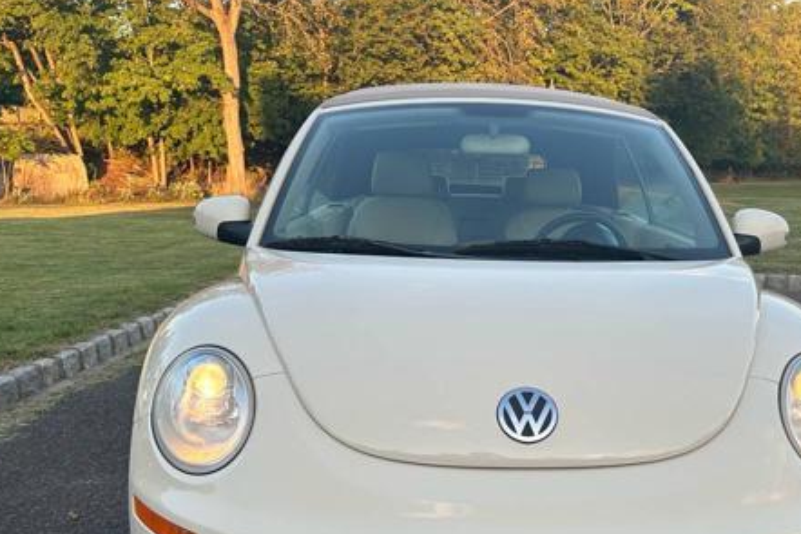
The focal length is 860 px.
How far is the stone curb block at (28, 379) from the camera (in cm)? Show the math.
Edge pixels: (24, 364), (32, 394)
Real span ≈ 16.7 cm
Span in pixels = √((32 - 24)² + (394 - 364)²) = 31 px
Depth = focal length × real span / span in pixels = 860 × 16.7 / 31 = 463.3 cm
